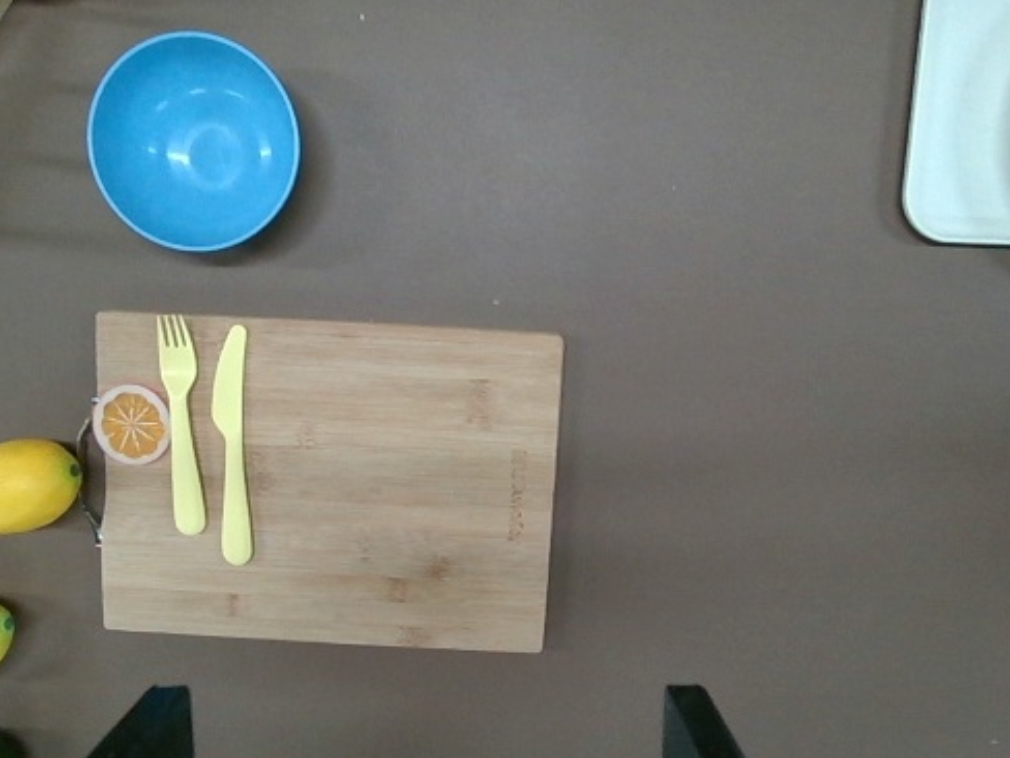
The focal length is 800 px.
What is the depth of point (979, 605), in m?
0.602
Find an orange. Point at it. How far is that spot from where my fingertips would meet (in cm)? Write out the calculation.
Where the fingertips would meet: at (430, 704), depth ~ 16.4 cm
Orange: at (131, 421), depth ~ 56.6 cm
Ahead = object depth - fingertip depth = 56.6 - 16.4 = 40.2 cm
Right of the fingertips ~ -23.7 cm
Down from the fingertips ~ -4.8 cm
Straight-line distance = sqrt(ahead**2 + right**2 + down**2) = sqrt(40.2**2 + (-23.7)**2 + (-4.8)**2) = 46.9 cm
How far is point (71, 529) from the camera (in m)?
0.595
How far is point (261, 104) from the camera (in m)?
0.527
